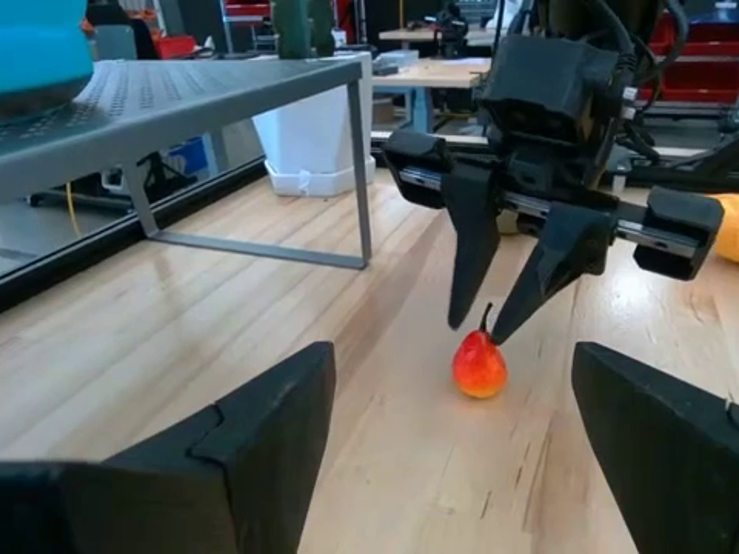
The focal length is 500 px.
Find the distance between the spot at pixel (414, 330) and the camera. Tell me briefly.
Answer: 32.0 centimeters.
Camera distance of the red pear @ (481, 367)? Tell me briefly.
Answer: Close to 25.3 centimeters.
What's the depth to the spot at pixel (57, 211)? Tell me briefly.
Answer: Around 306.1 centimeters.
i need the depth for the spot at pixel (8, 399)
Tell me briefly.
Answer: Close to 29.4 centimeters.
In this picture, how far from the camera is the spot at pixel (300, 142)? Tell me briefly.
Answer: The camera is 53.8 centimeters from the spot at pixel (300, 142).
